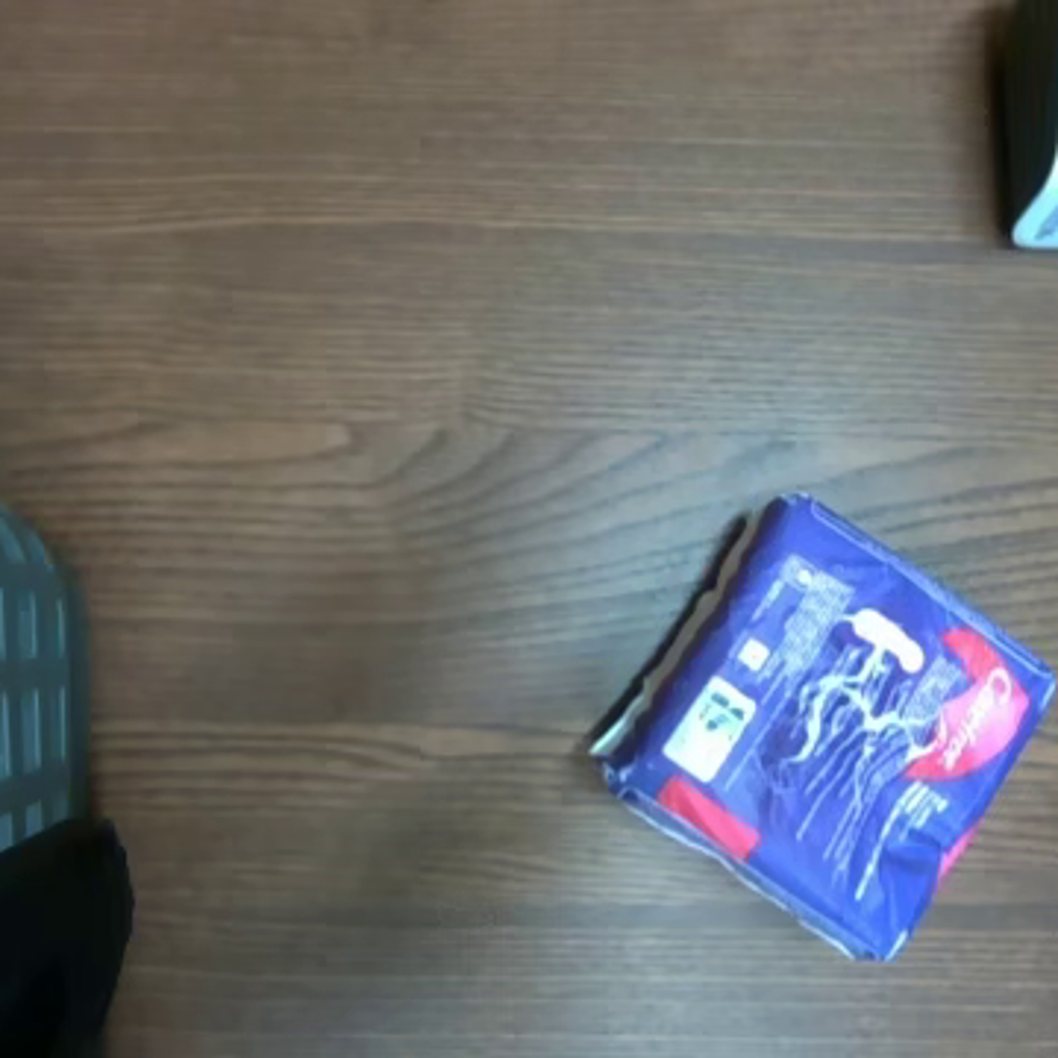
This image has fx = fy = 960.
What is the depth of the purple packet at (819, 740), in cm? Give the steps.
Real size ≈ 12.4 cm
Edges: (733, 868), (928, 581)
Size in pixels = √((928 − 733)² + (868 − 581)²) = 347 px
Distance = focal length × real size / size in pixels = 960 × 12.4 / 347 = 34.3 cm
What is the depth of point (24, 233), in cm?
40.2
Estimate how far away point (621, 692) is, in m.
0.396
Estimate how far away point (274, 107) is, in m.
0.415
